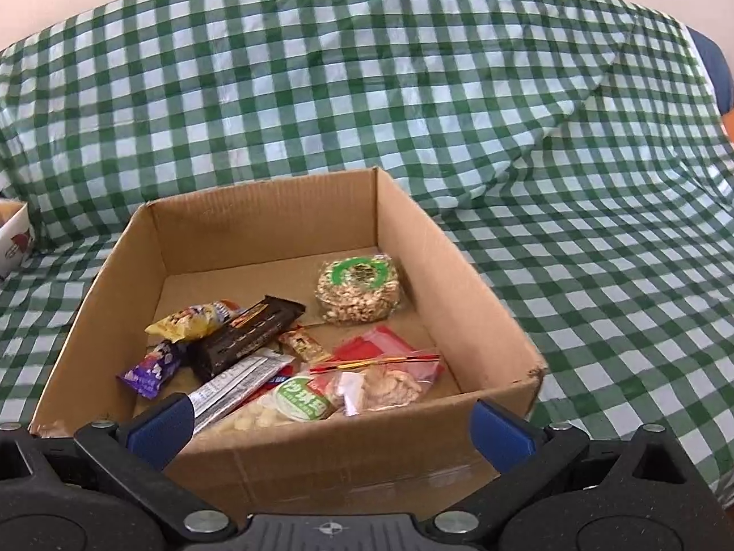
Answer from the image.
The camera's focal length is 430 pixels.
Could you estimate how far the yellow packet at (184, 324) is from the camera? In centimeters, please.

34.8cm.

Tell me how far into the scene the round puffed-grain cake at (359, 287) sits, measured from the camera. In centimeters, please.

40.6cm.

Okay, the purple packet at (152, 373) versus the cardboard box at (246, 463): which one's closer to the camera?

The cardboard box.

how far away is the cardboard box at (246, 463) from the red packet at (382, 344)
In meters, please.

0.193m.

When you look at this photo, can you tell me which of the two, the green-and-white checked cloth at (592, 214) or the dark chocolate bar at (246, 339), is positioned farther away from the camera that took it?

The green-and-white checked cloth.

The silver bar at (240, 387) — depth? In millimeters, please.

321mm.

